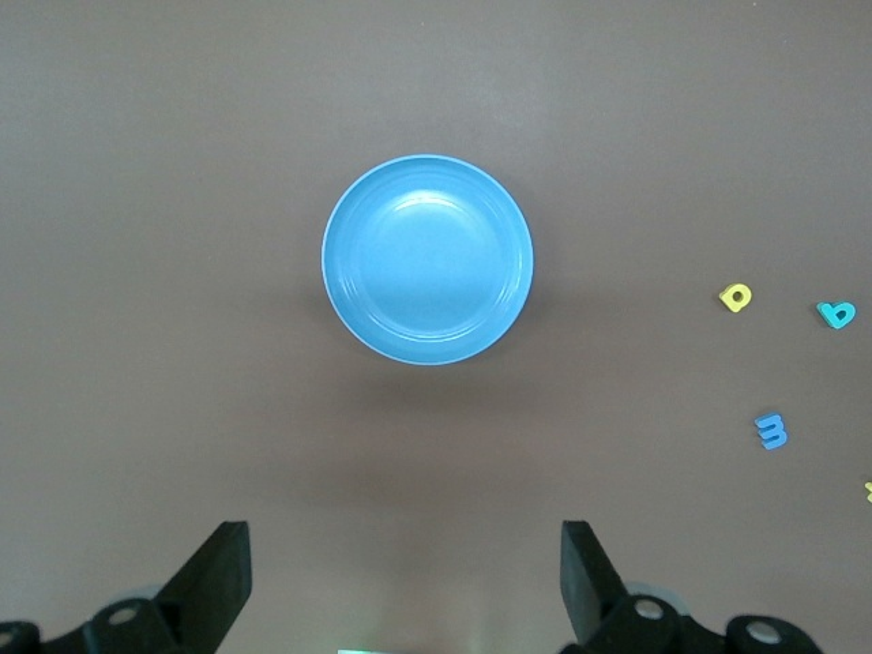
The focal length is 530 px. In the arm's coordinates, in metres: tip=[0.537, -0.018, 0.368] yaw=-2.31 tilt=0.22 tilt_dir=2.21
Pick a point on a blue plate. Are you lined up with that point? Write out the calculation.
Blue plate: pixel (428, 251)
Where the gripper would land: (445, 285)
Error right in the image ~ -0.015 m
Error up in the image ~ 0.033 m
Image right, in the arm's axes = (cos(yaw), sin(yaw)) = (cos(-2.31), sin(-2.31)) = (-0.674, -0.739)
Image up, in the arm's axes = (-sin(yaw), cos(yaw)) = (0.739, -0.674)
Move = error right * image right + error up * image up = -0.015 * (-0.674, -0.739) + 0.033 * (0.739, -0.674) = (0.034, -0.011) m
Goal = tip + move = (0.537, -0.018) + (0.034, -0.011) = (0.571, -0.029) m
Distance to move = sqrt(0.034**2 + (-0.011)**2) = 0.036 m
Lined up (within 0.02 m)? 0.036 >= 0.02, so no
